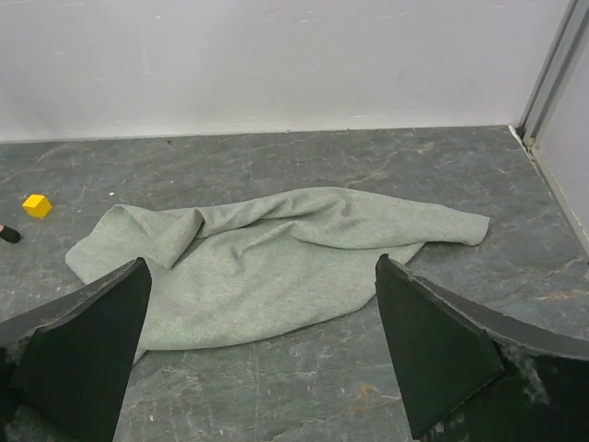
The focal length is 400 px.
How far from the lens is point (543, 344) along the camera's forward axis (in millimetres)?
74

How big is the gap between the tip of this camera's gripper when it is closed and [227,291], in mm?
335

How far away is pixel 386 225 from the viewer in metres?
0.53

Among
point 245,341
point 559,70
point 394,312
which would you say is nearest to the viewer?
point 394,312

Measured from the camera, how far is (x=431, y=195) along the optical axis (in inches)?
22.45

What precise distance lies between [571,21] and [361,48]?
27.7cm

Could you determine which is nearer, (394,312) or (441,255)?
(394,312)

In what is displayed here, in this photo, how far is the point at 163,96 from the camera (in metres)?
0.69

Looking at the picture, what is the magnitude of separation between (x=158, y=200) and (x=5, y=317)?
0.25 meters

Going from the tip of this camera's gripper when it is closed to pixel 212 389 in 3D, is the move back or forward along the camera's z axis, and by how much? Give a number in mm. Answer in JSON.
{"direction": "forward", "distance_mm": 248}

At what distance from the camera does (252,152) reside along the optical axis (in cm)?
66.5

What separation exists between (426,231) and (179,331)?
0.32 meters

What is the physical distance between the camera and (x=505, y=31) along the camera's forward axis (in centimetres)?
59.0

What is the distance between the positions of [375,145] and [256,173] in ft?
0.65

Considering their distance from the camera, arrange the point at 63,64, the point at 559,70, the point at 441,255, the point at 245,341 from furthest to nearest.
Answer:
the point at 63,64, the point at 559,70, the point at 441,255, the point at 245,341

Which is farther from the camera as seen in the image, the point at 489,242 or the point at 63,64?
the point at 63,64

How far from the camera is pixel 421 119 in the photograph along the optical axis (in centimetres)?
69.6

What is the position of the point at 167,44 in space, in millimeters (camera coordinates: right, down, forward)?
(-206, -284, 625)

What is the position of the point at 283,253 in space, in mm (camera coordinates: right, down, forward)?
(-15, 42, 512)

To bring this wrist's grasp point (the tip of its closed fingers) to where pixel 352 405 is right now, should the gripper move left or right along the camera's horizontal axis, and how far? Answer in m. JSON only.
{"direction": "right", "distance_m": 0.068}

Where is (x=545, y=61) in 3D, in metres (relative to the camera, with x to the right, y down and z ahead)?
(0.371, -0.237, 0.616)

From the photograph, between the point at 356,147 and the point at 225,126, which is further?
the point at 225,126

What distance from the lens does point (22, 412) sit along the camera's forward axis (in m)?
0.07

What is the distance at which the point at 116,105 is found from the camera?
0.71 meters

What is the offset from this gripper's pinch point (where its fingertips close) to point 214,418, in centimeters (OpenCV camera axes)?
(-6.5, 17.4, 23.0)

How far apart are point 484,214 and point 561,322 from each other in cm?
16.2

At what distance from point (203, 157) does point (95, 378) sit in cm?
59.5
